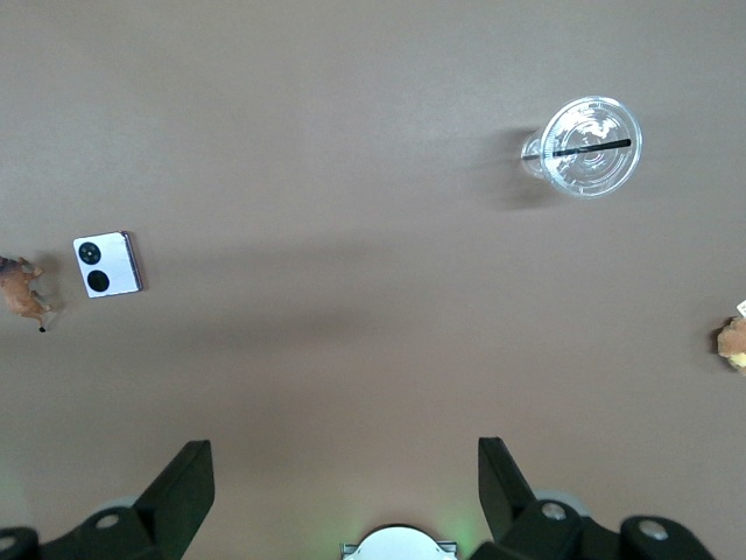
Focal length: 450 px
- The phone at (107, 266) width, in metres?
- 0.080 m
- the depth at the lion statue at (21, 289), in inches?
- 24.0 in
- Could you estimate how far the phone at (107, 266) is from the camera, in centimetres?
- 62.2 cm
